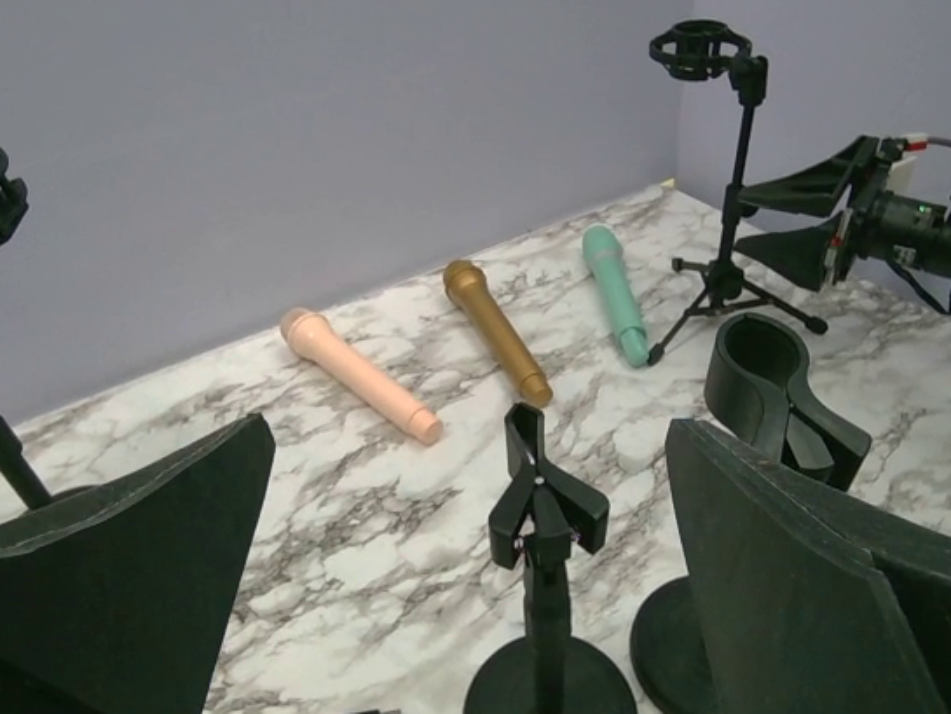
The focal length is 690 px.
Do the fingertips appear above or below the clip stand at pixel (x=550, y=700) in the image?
Above.
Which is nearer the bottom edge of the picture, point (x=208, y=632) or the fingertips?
Point (x=208, y=632).
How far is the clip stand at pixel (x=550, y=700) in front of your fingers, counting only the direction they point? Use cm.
About 2 cm.
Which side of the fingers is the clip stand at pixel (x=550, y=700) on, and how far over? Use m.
0.03 m right.
